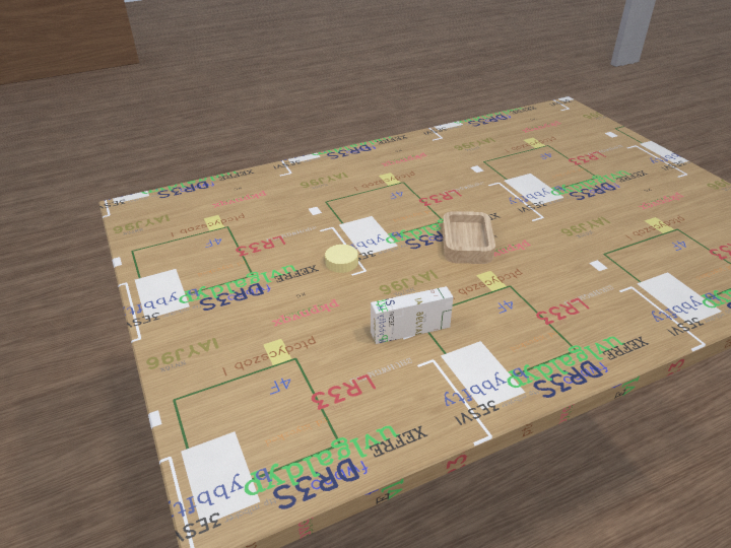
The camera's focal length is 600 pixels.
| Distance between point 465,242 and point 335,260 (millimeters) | 183 mm |
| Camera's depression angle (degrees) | 39° |
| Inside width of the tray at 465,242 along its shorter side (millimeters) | 49 mm |
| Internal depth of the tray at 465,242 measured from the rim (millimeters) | 13 mm |
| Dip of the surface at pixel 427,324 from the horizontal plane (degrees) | 90° |
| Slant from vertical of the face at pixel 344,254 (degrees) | 90° |
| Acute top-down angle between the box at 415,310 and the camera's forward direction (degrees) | 74° |
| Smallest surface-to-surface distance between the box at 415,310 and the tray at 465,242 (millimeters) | 108 mm |
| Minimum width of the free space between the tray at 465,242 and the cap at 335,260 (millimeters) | 117 mm |
